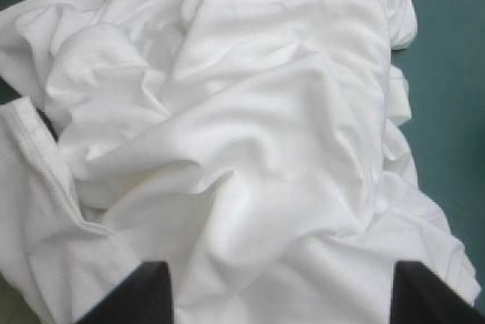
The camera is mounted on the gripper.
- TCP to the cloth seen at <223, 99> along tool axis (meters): 0.119
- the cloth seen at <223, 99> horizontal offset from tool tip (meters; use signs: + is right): -0.025
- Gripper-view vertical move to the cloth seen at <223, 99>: up
